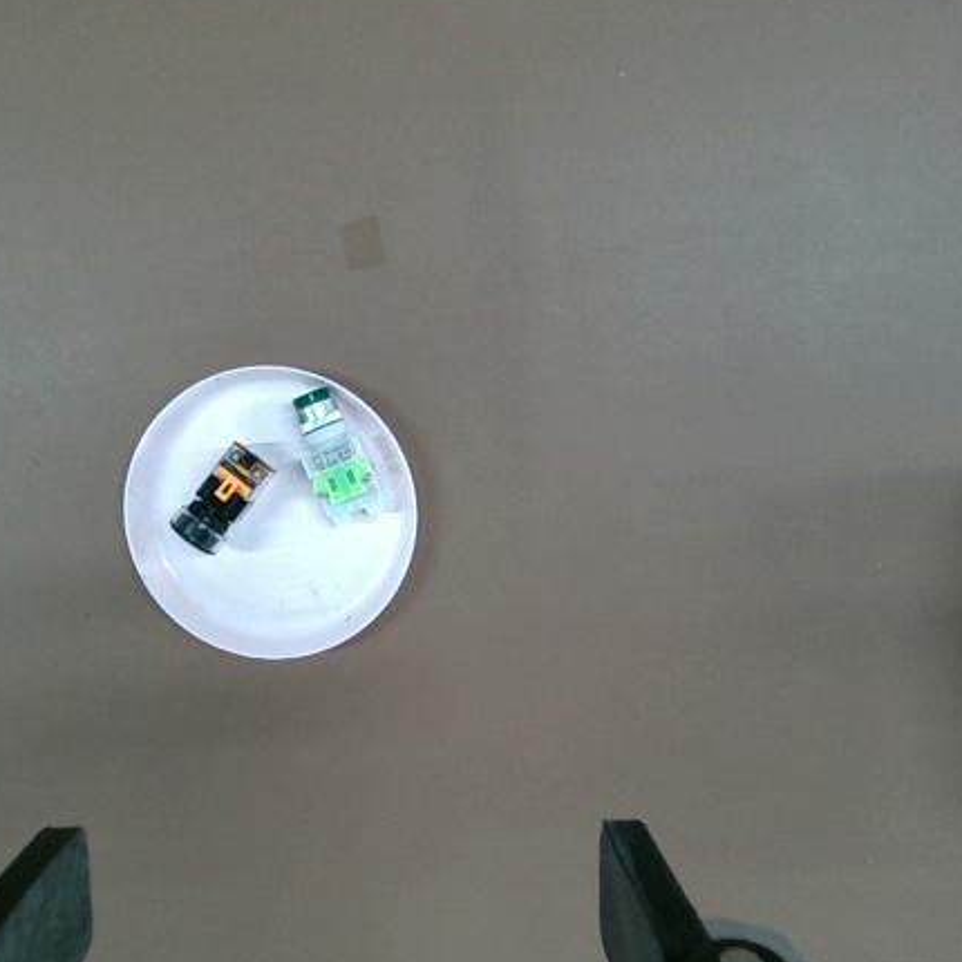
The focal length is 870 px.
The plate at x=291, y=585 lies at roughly 56.5 centimetres from the camera.
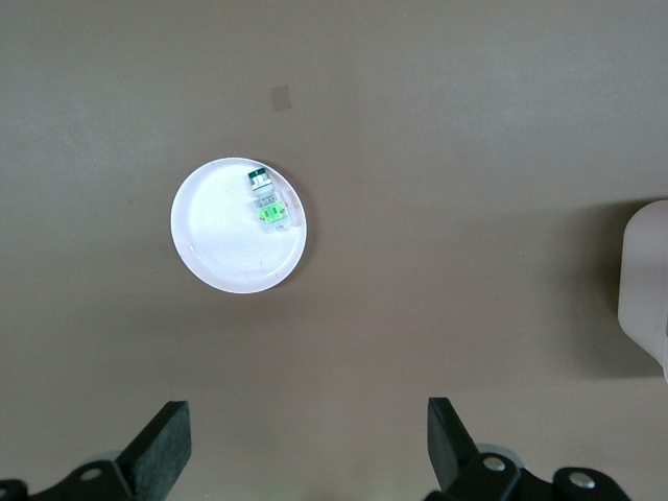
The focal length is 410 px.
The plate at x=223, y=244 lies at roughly 56.8 centimetres from the camera.
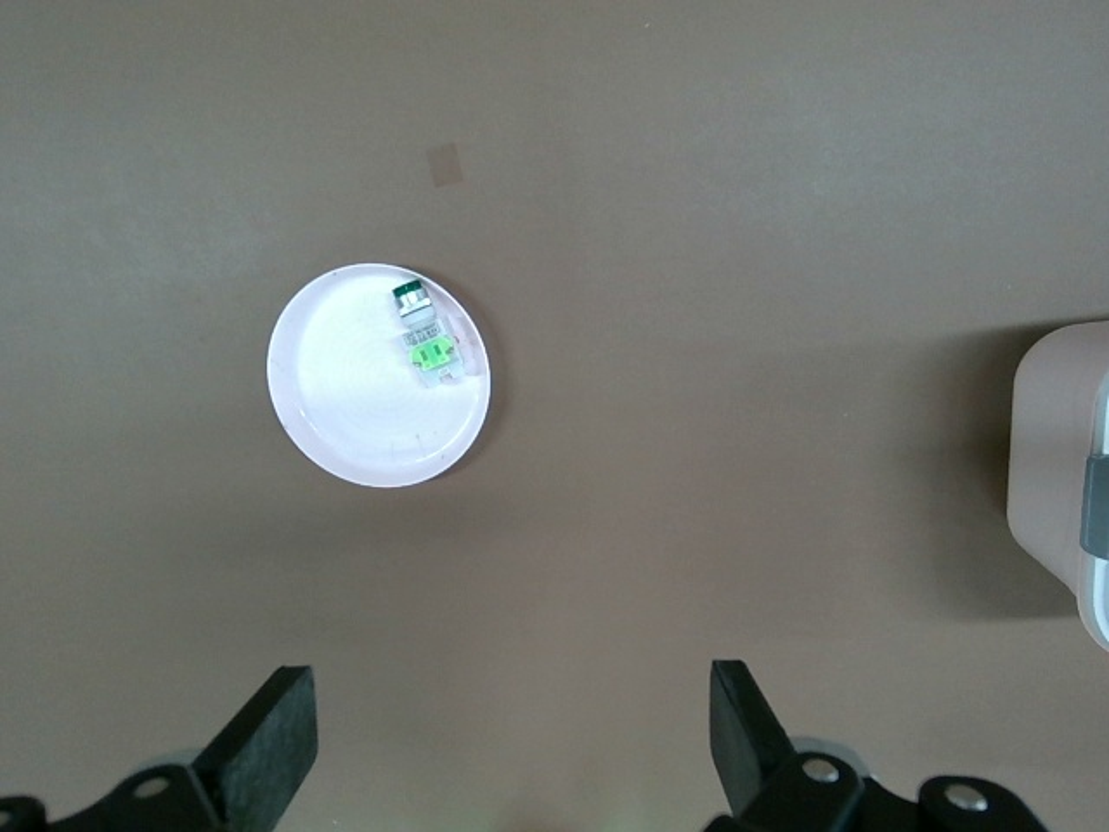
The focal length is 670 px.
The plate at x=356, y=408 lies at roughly 57.2 centimetres from the camera.
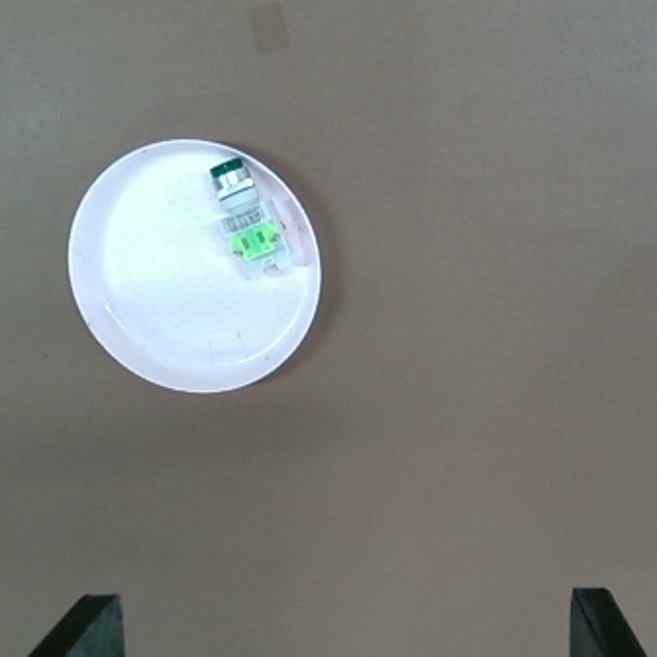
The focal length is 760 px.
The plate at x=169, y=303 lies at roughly 57.2 centimetres from the camera.
